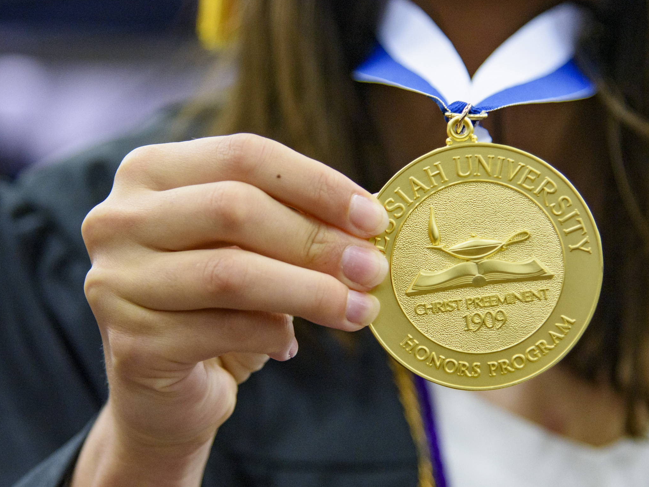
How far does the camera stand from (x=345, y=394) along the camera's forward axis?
1120 mm

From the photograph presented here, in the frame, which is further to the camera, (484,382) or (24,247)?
(24,247)

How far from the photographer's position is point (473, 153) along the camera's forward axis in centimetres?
82

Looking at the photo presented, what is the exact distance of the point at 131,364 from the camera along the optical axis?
0.70 metres

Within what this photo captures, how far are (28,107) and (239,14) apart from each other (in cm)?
818

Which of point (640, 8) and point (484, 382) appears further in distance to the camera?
point (640, 8)

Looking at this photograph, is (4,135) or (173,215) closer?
(173,215)

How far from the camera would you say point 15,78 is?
8747mm

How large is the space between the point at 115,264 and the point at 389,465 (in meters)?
0.53

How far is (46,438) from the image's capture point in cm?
108

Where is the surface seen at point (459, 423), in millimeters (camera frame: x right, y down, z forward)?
(188, 250, 1158)

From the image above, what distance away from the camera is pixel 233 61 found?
1331 mm

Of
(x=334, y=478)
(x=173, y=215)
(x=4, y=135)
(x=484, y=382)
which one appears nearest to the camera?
(x=173, y=215)

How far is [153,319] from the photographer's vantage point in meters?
0.69

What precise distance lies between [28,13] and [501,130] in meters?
8.87

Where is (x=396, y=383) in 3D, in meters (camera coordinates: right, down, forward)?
(0.10, 0.19, 1.14)

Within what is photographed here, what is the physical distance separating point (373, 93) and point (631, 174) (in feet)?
1.26

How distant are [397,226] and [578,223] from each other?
180 millimetres

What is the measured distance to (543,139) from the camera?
119 cm

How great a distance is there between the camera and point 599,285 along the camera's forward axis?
2.73ft

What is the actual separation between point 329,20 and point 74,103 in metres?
7.96

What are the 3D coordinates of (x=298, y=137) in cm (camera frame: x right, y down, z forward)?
(-3, -14, 110)

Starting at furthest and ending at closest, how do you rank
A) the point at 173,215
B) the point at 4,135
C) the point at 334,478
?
1. the point at 4,135
2. the point at 334,478
3. the point at 173,215
